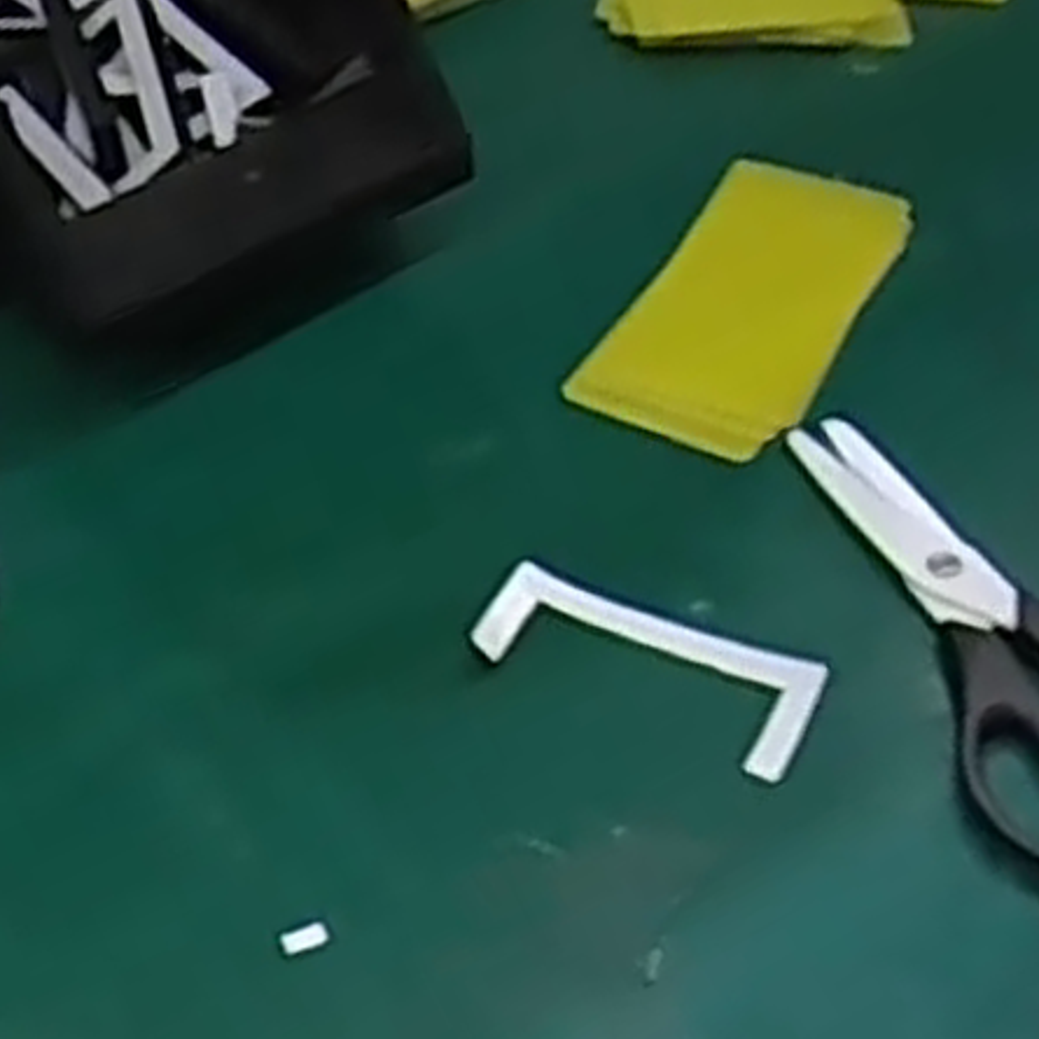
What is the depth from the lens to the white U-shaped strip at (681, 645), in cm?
53.1
